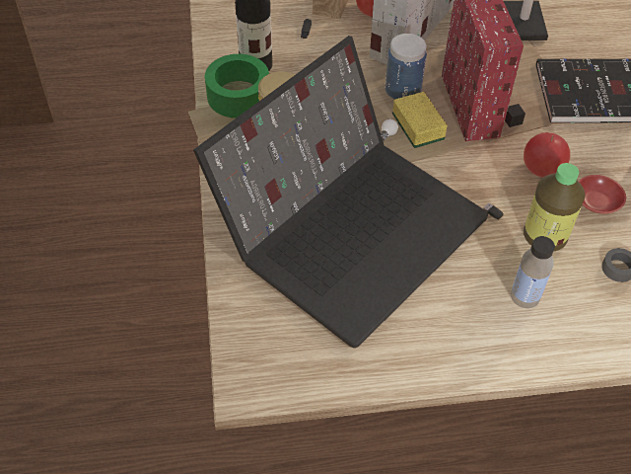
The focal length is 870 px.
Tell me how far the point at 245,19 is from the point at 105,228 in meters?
1.235

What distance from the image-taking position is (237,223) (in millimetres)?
1269

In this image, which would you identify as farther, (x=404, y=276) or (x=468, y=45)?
(x=468, y=45)

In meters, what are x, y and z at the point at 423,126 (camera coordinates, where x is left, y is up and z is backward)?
(-0.178, 0.181, -1.442)

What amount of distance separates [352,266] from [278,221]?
5.22 inches

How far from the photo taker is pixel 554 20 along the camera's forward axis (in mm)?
1671

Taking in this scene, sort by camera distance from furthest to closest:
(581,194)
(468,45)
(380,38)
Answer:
(380,38) → (468,45) → (581,194)

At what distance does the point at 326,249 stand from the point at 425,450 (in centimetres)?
100.2

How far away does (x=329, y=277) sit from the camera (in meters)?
1.281

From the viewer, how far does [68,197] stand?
8.599 ft

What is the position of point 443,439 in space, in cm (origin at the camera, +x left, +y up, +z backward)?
(-31.5, -50.0, -215.9)

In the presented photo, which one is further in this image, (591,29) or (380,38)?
(591,29)

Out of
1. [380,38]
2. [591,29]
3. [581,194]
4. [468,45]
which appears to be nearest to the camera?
[581,194]

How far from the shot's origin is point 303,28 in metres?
1.633

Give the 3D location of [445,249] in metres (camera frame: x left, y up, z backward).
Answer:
(-0.195, -0.019, -1.317)

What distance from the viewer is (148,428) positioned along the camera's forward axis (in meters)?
2.170

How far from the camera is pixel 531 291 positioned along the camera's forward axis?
1237 millimetres

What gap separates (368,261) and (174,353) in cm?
112.8

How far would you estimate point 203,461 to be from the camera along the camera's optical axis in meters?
2.118

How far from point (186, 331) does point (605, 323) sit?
4.366ft

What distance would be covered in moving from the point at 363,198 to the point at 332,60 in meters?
0.219

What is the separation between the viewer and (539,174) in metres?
1.399

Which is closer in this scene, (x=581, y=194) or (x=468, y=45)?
(x=581, y=194)
